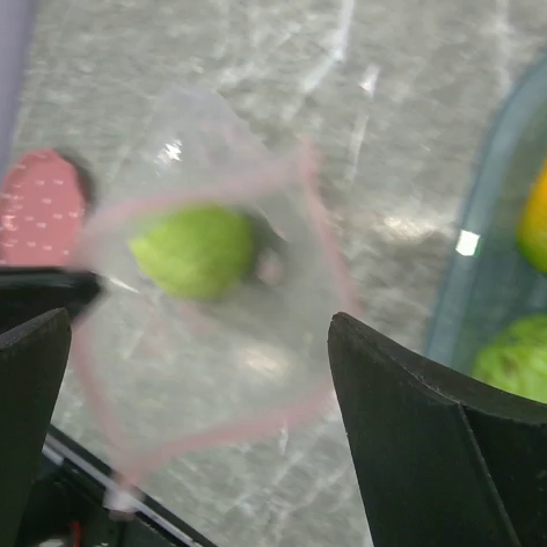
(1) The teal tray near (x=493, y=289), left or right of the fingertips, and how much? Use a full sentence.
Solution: The TCP must translate sideways to align with the teal tray, by 189 millimeters right.
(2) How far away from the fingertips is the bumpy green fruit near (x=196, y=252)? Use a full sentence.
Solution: Measured from the fingertips, the bumpy green fruit near (x=196, y=252) is 211 millimeters away.
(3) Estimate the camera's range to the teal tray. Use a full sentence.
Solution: The teal tray is at a depth of 297 millimeters.
